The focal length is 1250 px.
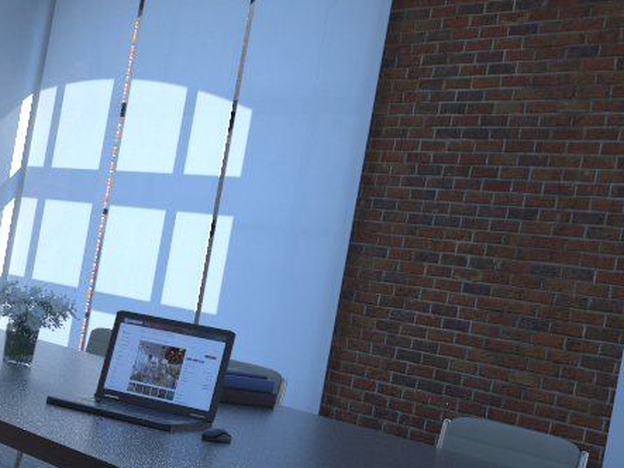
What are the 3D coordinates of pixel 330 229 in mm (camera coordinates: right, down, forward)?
(100, -26, 7124)

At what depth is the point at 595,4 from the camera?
20.3ft

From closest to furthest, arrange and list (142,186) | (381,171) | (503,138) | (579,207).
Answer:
(579,207) < (503,138) < (381,171) < (142,186)

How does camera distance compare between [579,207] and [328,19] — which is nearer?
[579,207]

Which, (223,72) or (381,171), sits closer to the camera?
(381,171)

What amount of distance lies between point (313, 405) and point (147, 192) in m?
2.28

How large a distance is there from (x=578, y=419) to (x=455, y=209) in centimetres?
132

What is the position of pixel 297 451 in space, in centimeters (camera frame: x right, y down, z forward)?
(-4, 58, 332)

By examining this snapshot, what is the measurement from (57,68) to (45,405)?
675 centimetres

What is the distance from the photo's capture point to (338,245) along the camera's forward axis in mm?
7053

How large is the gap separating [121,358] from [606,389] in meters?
2.86

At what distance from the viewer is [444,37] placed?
6.85 m

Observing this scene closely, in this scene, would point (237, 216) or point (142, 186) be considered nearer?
point (237, 216)

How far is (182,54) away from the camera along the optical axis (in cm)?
848

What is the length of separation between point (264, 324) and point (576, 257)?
83.0 inches

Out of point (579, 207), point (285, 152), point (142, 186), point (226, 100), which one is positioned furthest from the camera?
point (142, 186)

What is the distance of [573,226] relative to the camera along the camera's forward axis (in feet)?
19.8

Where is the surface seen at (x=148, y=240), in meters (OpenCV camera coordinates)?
(-1.11, 0.04, 8.40)

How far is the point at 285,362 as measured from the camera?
7.21 m

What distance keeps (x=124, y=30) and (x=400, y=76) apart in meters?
2.81

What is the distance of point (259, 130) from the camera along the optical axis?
7.73 meters

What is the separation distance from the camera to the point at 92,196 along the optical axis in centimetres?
901

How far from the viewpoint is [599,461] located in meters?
5.70
